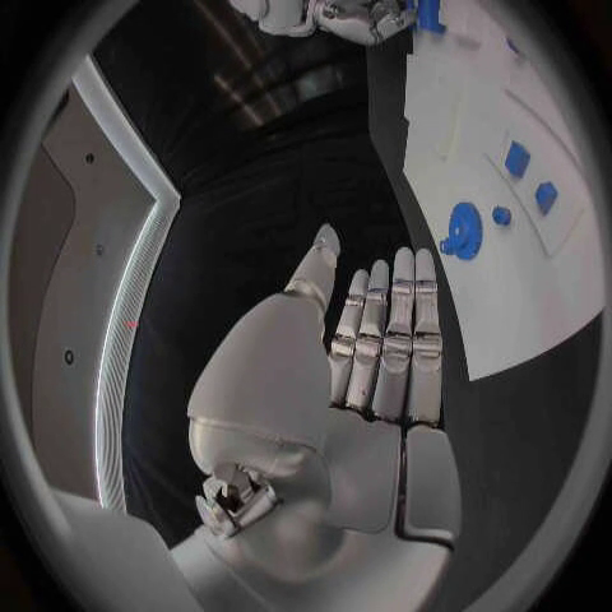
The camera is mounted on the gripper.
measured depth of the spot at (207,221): 105.4 centimetres
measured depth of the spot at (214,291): 84.2 centimetres
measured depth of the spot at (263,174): 96.5 centimetres
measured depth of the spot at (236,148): 105.4 centimetres
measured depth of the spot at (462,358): 20.0 centimetres
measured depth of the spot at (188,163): 113.1 centimetres
